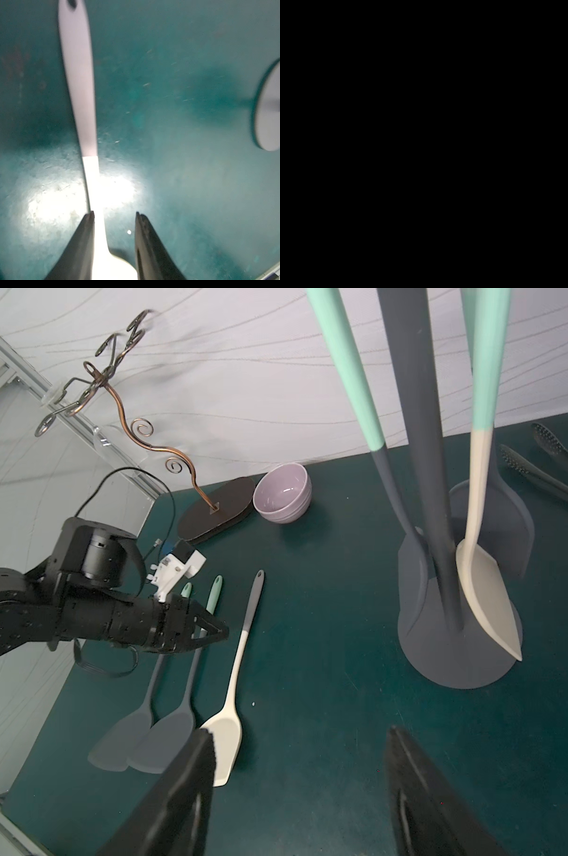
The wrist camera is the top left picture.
straight-line distance the point at (165, 145) to the cream spatula at (77, 84): 4.3 in.
the point at (116, 22) to the point at (119, 216) dist: 6.8 in.
true distance the point at (111, 90) to the point at (277, 135): 11.9 in.
the point at (51, 57) depth: 4.0 in.
